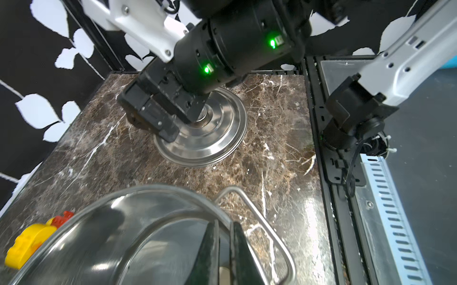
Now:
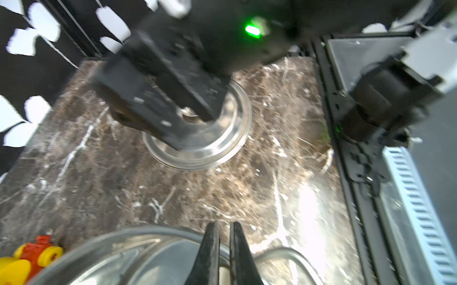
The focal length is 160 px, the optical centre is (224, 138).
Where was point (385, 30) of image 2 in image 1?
[373, 53]
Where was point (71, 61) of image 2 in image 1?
[99, 73]
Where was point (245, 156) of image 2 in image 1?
[238, 157]
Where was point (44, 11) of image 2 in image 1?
[84, 35]
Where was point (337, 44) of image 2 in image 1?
[328, 64]
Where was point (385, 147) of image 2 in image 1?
[364, 155]
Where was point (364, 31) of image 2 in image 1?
[354, 54]
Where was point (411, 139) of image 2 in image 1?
[389, 149]
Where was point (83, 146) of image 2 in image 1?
[104, 143]
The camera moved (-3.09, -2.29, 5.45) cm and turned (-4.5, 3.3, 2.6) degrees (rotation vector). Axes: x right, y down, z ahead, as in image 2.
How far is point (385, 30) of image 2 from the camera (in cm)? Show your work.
Match in image 1: (373, 53)
Lens distortion: small, but non-square pixels can throw off triangulation
Depth by eye: about 46.7 cm
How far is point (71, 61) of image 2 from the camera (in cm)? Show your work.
Match in image 1: (99, 73)
Lens distortion: small
Corrected for the turn = (99, 73) rotated by (4.5, -3.3, -2.6) degrees = (75, 61)
Shift in x = 75 - 71 = 4 px, too small to triangulate
Depth by eye: about 52.0 cm
